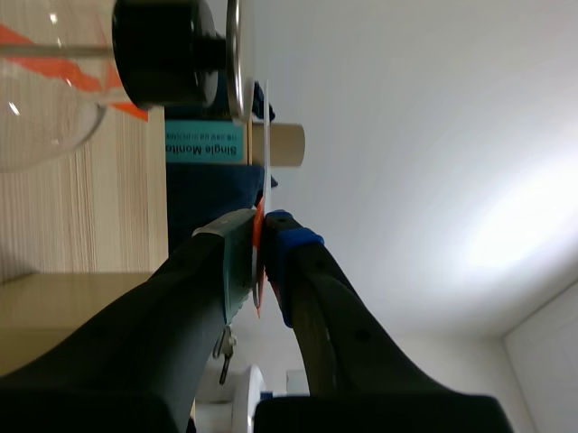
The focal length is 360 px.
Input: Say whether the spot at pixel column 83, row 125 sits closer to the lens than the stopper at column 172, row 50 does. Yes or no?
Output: No.
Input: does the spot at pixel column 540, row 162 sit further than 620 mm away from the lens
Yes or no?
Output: Yes.
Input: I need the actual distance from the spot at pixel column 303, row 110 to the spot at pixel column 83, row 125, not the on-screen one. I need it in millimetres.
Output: 872 mm.
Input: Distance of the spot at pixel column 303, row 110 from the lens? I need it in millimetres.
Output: 1100 mm.
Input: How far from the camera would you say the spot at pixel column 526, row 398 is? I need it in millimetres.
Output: 2162 mm.
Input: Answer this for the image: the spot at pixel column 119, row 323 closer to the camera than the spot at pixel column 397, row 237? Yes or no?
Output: Yes.
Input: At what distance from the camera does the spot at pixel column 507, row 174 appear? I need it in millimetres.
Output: 1285 mm.
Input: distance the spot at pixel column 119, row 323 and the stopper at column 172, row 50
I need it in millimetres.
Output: 82 mm.
